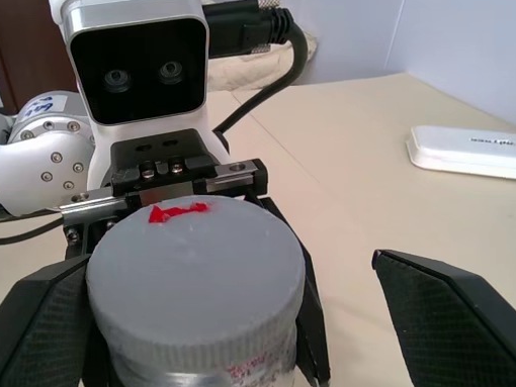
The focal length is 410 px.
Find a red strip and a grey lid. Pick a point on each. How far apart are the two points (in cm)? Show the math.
Red strip: pixel (159, 215), depth: about 10.3 cm
Grey lid: pixel (197, 291), depth: about 8.2 cm
Gap across the image: about 1.9 cm
Depth gap = 10.3 - 8.2 = 2.1 cm
Distance = sqrt(gap across the image^2 + depth gap^2) = sqrt(1.9^2 + 2.1^2) = 2.8 cm
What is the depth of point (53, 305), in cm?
7.2
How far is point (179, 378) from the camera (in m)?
0.08
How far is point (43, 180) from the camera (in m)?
0.22
